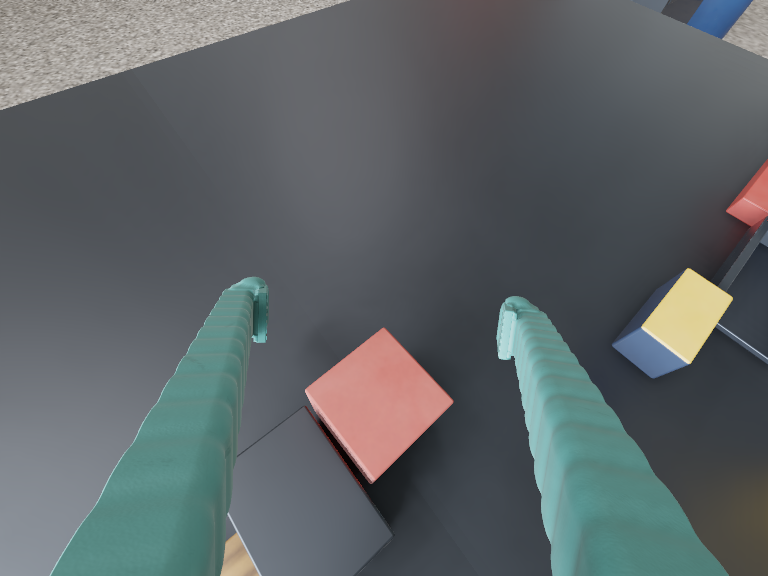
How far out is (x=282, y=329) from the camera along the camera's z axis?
37.0cm

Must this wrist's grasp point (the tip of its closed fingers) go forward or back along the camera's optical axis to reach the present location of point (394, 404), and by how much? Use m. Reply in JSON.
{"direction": "back", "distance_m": 0.042}

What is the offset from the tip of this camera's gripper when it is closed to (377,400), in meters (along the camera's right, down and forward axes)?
(-0.005, 0.061, -0.041)

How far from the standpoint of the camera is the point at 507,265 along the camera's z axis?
430 millimetres

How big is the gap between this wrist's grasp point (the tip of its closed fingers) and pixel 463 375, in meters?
0.117

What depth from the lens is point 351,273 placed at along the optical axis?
41.0cm

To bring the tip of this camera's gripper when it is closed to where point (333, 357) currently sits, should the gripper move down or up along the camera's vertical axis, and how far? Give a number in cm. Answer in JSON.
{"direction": "down", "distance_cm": 4.8}

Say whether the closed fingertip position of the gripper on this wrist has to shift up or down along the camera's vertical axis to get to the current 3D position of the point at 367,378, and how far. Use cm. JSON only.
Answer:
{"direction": "down", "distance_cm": 4.7}

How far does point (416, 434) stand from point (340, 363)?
7.6 centimetres

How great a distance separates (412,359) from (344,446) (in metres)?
0.085

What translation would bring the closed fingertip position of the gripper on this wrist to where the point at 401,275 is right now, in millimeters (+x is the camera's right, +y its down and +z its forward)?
(20, -37, 111)

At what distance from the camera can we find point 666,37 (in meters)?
0.765

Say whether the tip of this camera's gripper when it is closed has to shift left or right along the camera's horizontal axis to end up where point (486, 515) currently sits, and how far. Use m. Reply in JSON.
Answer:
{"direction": "right", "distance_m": 0.086}

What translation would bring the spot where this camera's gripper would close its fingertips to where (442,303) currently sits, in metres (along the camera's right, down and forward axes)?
(0.065, -0.005, 0.095)

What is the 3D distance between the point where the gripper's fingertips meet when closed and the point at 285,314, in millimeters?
131

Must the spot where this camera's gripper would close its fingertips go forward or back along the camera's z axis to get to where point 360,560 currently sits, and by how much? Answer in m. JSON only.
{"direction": "back", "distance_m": 0.074}

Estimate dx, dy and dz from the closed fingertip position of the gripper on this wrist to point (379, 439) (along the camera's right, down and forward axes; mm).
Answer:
(-4, 84, -55)

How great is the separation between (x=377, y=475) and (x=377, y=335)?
100mm

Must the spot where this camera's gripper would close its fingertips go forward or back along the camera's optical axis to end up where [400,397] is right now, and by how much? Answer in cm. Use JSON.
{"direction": "back", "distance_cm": 3.9}

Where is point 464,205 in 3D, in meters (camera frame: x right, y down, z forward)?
(0.108, -0.111, 0.476)
